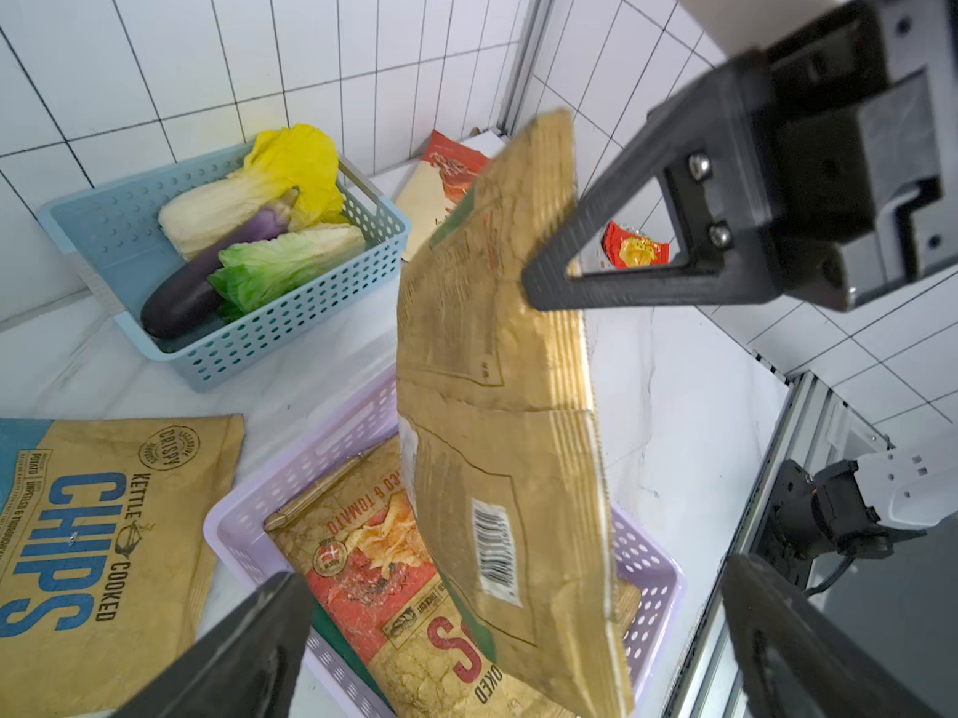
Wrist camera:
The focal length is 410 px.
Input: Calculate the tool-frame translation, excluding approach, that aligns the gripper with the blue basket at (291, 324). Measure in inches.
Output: In the gripper frame, pointing the fingers straight at the blue basket at (291, 324) calls for a shift of 8.6 in to the left and 3.7 in down.
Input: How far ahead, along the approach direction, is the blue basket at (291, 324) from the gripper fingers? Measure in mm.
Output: Still 357 mm.
